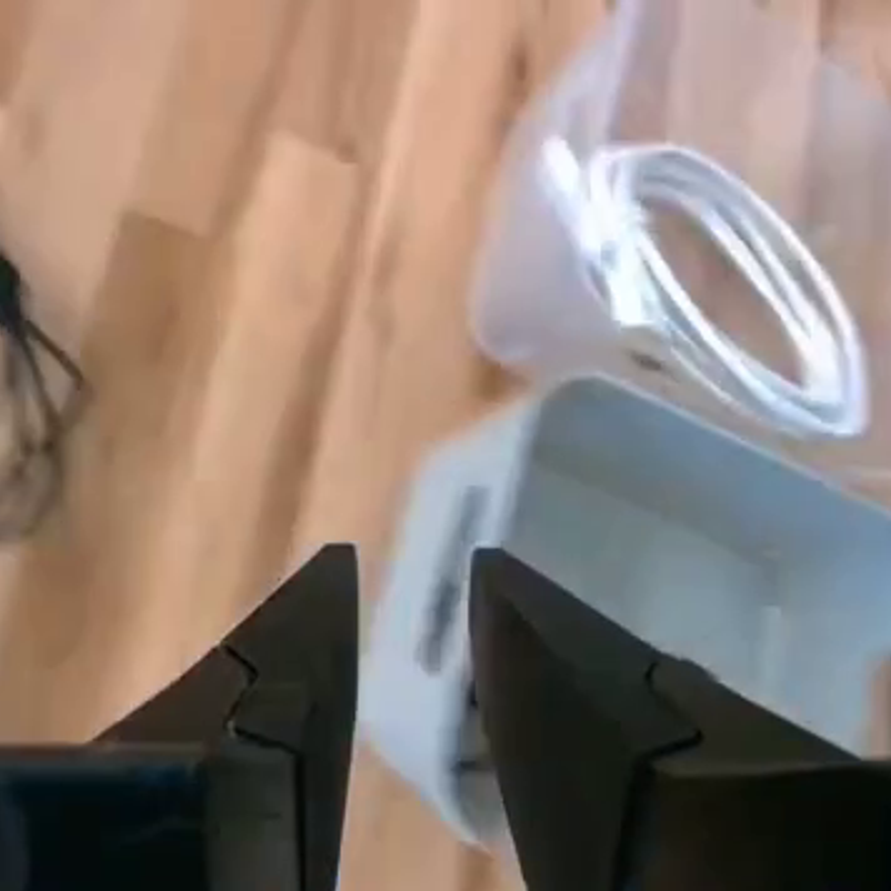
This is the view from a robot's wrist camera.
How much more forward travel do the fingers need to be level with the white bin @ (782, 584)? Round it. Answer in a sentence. Projected onto the approach axis, the distance from the fingertips to the white bin @ (782, 584) comes to 8 inches.
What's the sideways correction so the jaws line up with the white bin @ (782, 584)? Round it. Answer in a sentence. Laterally, the white bin @ (782, 584) lies away from the gripper tips by 7 inches right.
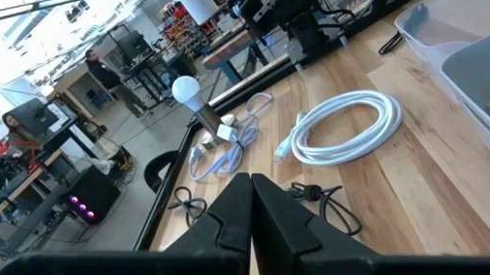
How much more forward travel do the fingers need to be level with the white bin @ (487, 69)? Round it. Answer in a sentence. Projected onto the approach axis, the distance from the fingertips to the white bin @ (487, 69) comes to 7 inches.
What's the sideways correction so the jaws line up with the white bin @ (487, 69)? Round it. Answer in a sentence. Laterally, the white bin @ (487, 69) lies away from the gripper tips by 8 inches right.
